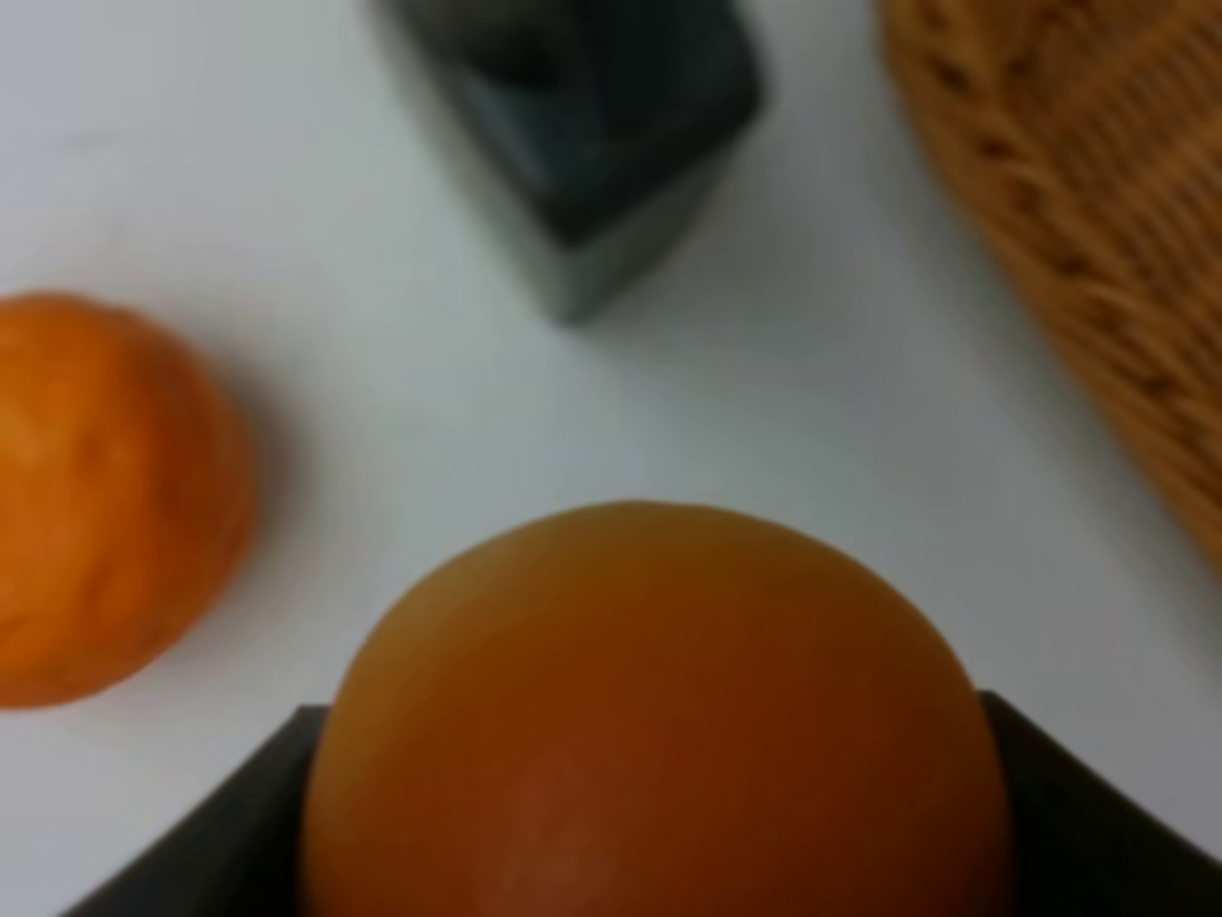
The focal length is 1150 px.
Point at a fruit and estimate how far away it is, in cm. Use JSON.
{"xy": [125, 449], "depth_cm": 18.4}
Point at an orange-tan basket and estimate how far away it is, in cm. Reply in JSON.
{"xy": [1066, 115], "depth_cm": 23.3}
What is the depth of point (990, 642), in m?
0.252
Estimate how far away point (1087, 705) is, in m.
0.111
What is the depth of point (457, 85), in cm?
15.0
